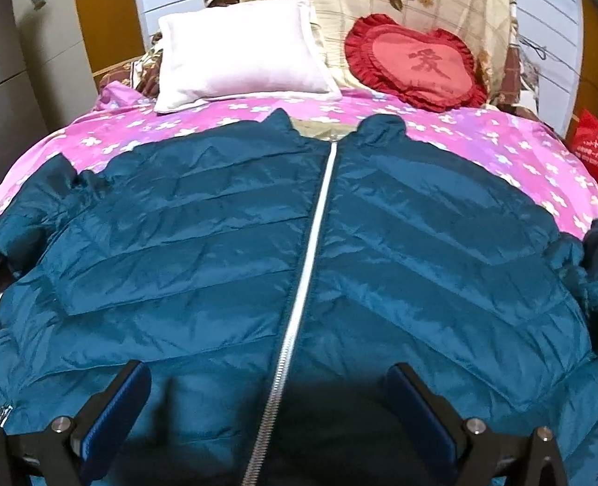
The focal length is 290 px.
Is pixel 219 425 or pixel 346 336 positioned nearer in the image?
pixel 219 425

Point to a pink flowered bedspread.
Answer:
(526, 150)

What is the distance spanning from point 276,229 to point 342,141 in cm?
17.6

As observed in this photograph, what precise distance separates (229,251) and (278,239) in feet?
0.13

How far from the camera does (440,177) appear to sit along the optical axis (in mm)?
278

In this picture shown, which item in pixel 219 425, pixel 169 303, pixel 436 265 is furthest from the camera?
pixel 436 265

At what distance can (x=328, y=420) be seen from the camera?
12.1 centimetres

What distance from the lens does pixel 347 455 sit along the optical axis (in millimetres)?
106

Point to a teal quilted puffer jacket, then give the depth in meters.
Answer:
[195,262], 0.196 meters

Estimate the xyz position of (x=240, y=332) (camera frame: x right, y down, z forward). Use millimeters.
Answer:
(-34, 52, 158)

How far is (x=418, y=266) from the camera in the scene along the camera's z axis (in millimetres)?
200

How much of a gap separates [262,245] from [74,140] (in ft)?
1.89

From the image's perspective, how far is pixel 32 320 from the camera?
0.477ft

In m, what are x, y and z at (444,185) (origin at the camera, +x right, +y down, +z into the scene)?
(0.156, -0.065, 0.274)

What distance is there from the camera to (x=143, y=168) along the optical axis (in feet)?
0.97

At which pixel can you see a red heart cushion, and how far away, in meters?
(419, 64), 0.678 meters

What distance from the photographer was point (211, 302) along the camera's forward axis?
171mm

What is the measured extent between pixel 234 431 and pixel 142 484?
58mm

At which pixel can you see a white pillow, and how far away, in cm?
(242, 57), 56.2 cm

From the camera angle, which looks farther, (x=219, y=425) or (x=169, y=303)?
(x=169, y=303)

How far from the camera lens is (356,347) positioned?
149 mm
